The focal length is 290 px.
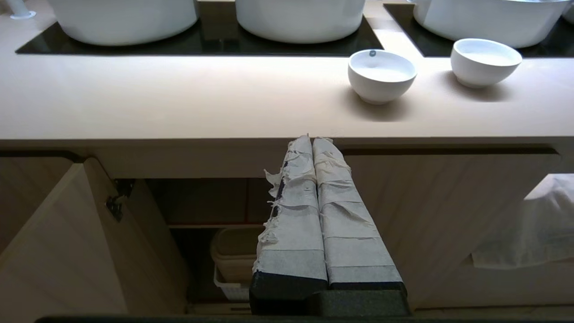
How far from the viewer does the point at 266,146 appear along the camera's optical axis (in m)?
0.46

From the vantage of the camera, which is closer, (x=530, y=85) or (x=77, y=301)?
(x=77, y=301)

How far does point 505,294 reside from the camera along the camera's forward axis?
102.7 cm

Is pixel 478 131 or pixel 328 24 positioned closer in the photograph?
pixel 478 131

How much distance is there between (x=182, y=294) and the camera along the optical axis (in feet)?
3.02

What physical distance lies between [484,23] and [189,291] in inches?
43.79

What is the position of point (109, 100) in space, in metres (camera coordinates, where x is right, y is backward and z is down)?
(-0.311, -0.506, -0.115)

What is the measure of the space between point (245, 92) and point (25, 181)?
0.41 metres

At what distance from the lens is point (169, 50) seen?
0.64 meters

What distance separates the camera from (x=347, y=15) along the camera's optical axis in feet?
2.08

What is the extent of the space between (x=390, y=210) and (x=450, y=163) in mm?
152

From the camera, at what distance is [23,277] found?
35.9 cm

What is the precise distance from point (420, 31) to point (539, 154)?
431 mm

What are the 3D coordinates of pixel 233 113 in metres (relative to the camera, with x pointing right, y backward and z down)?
(-0.090, -0.487, -0.088)

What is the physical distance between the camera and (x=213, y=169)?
49.4 centimetres

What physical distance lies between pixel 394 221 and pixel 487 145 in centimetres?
23.5

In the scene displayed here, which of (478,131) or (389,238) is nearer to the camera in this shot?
(478,131)

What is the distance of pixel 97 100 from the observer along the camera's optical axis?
50.6cm

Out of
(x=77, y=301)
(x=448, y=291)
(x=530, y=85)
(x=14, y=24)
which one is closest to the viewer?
(x=77, y=301)

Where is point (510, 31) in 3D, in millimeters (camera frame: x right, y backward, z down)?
(487, -633, -295)

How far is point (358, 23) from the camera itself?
0.69 metres

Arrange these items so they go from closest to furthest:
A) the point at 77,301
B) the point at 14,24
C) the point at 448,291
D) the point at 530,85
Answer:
1. the point at 77,301
2. the point at 530,85
3. the point at 14,24
4. the point at 448,291

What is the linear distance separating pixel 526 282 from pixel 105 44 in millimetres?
1394
